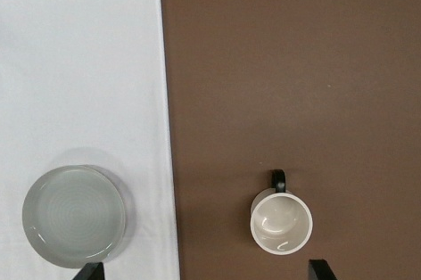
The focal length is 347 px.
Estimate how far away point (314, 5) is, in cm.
59.0
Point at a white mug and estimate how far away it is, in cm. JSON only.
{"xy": [281, 223], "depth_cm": 60.1}
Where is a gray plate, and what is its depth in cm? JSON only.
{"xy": [74, 215], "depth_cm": 61.2}
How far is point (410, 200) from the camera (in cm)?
59.8
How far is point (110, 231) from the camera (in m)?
0.610
